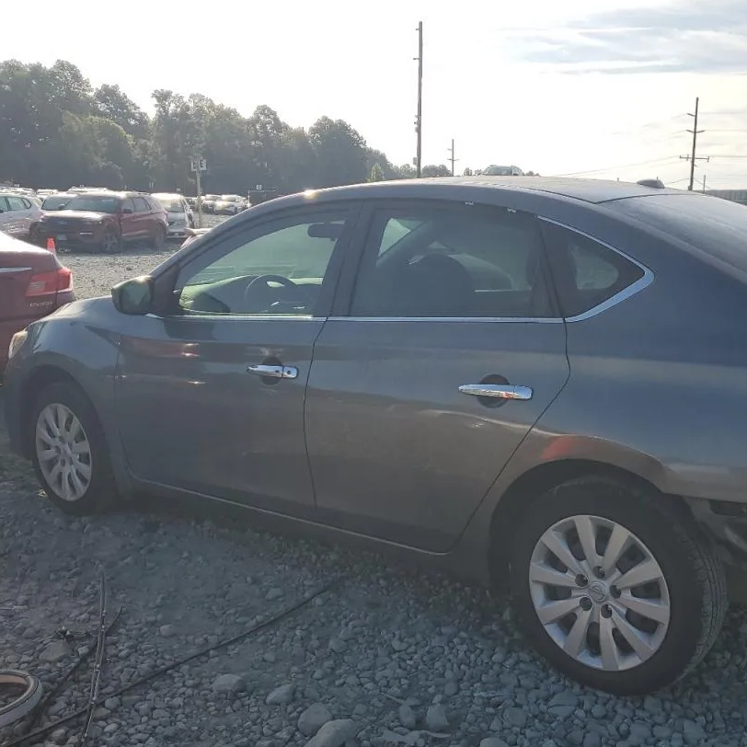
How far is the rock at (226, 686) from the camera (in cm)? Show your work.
Endpoints: (211, 684), (246, 684)
Physical size ≈ 12.5 cm
Apparent size = 246 - 211 = 35 px
Focal length ≈ 930 px
Distance from the camera = focal length · physical size / apparent size = 930 · 12.5 / 35 = 332.1 cm
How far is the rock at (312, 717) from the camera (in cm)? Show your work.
Endpoints: (298, 731), (326, 706)
Physical size ≈ 12.4 cm
Apparent size = √((326 - 298)² + (731 - 706)²) = 38 px
Distance from the camera = focal length · physical size / apparent size = 930 · 12.4 / 38 = 303.5 cm
